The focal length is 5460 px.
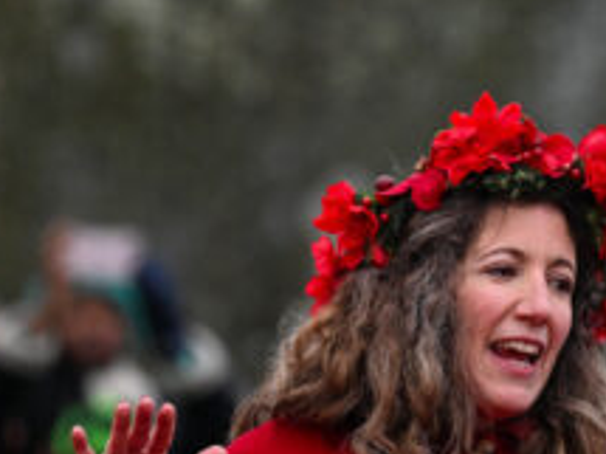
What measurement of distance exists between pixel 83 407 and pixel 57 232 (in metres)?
0.84

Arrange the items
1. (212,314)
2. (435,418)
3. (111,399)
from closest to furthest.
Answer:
(435,418) → (111,399) → (212,314)

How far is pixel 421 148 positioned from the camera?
55.7 feet

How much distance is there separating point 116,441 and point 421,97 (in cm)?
985

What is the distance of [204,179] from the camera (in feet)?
56.8

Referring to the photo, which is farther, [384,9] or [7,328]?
[384,9]

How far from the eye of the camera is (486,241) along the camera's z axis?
834 centimetres

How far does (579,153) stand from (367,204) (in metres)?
0.34

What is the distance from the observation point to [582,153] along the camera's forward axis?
853cm

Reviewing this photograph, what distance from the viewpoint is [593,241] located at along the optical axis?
856cm

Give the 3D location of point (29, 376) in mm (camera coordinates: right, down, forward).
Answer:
(-687, 376, 13735)

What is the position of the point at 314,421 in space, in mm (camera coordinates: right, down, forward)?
(17, 293, 8217)

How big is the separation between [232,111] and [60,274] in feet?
11.8

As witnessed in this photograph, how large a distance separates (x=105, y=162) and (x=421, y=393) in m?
9.39

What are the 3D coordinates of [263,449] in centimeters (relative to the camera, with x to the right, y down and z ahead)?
(-6, 33, 807)

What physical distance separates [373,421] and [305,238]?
357 inches

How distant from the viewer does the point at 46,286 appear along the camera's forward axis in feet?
47.7

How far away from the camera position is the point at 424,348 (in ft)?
26.9

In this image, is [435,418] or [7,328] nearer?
[435,418]

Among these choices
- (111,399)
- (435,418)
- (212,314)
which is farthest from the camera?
(212,314)

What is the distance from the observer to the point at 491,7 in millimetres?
17477

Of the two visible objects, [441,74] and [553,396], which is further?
[441,74]

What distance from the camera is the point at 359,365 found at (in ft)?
27.2
